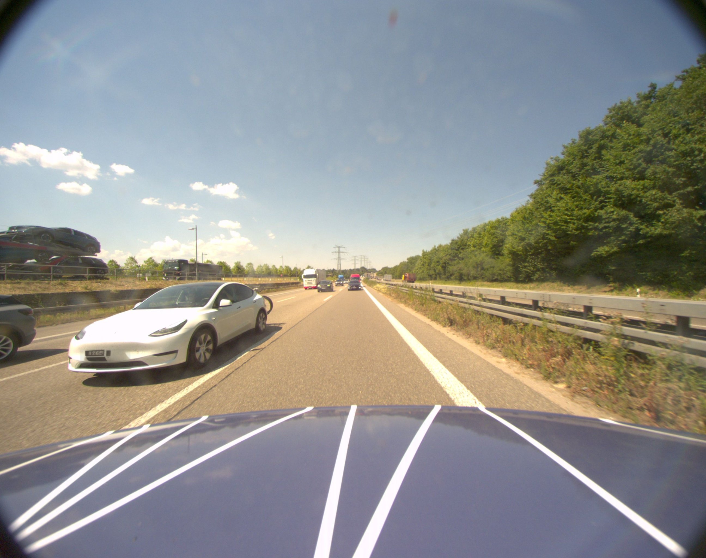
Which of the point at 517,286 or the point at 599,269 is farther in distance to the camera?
the point at 517,286

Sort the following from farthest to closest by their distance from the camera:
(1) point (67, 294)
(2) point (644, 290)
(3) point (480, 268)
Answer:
(3) point (480, 268), (2) point (644, 290), (1) point (67, 294)

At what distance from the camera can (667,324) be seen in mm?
3245

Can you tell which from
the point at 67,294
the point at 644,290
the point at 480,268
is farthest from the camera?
the point at 480,268

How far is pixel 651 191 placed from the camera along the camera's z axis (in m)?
21.0

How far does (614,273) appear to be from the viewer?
25596 millimetres

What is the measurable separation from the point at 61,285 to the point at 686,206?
146 ft

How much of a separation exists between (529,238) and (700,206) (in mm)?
15286

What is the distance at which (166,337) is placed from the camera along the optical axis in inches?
164

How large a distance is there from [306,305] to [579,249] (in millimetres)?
31652

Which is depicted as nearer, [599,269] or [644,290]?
[644,290]

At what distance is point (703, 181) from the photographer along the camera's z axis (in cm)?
1731

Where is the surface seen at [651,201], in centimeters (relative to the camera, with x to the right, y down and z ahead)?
(2397, -645, 2002)

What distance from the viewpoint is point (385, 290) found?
2693 centimetres

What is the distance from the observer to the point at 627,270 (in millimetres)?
25038

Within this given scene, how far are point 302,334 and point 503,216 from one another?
53.5 metres

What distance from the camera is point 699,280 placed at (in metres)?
19.2

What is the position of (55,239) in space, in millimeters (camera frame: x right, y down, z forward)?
(-20848, -2979, 17288)

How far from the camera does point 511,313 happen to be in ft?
20.5

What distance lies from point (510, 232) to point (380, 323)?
41692 millimetres

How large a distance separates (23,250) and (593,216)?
45854 millimetres

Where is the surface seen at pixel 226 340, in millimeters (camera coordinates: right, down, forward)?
(-2844, 1301, 5518)

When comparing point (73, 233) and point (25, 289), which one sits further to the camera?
point (73, 233)
